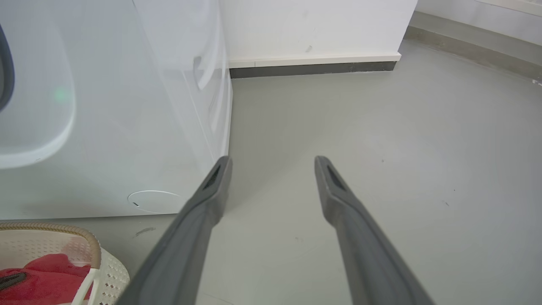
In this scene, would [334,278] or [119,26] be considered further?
[334,278]

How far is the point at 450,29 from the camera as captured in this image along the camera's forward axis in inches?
41.39

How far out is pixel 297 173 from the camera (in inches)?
22.46

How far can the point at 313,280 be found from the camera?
0.406 m

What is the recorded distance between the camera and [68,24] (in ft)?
0.546

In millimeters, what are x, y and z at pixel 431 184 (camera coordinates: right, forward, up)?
(420, 534, -90)

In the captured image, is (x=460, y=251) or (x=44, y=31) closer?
(x=44, y=31)

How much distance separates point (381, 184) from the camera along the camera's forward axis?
54.0 centimetres

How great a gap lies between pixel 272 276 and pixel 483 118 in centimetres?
86.0

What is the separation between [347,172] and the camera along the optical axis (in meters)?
0.566

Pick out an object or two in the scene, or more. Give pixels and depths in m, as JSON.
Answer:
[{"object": "dark skirting", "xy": [313, 68], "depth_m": 0.862}, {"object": "basket", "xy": [96, 248], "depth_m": 0.303}]

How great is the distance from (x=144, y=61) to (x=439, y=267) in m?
0.605

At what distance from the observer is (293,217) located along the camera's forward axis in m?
0.490

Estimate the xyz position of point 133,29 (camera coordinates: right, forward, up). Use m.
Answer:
(-0.118, 0.176, 0.103)

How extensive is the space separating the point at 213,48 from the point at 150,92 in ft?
1.064

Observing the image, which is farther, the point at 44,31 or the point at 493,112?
the point at 493,112

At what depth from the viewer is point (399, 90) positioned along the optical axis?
803mm

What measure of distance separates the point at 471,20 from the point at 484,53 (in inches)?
13.60
